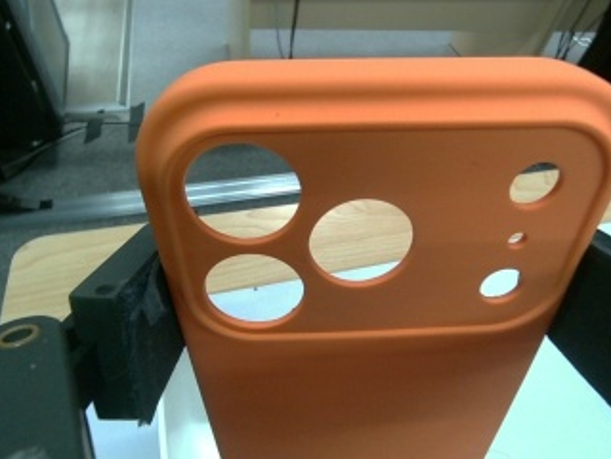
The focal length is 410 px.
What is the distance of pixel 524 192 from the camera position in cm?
48.9

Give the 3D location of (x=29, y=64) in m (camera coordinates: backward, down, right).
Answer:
(-1.169, -0.463, -0.772)

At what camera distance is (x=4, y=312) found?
33.2cm

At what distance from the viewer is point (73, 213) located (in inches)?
48.26

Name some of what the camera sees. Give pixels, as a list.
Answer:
- orange phone case [382, 287]

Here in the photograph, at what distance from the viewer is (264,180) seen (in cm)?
139.7

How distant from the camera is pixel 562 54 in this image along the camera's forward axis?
1.718 m

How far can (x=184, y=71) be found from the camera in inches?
73.29

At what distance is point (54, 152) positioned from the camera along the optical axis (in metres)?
1.410

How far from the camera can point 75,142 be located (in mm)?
1455

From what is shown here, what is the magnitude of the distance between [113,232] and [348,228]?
0.226 meters

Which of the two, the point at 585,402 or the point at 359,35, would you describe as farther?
the point at 359,35

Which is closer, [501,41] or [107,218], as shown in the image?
[107,218]

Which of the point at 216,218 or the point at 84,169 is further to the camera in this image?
the point at 84,169

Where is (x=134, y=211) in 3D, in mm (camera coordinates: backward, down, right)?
(-1268, -55, -518)

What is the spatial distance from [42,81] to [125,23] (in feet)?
3.541

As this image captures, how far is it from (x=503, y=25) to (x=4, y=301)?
6.006 feet

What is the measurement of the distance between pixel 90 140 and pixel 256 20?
2.381 ft
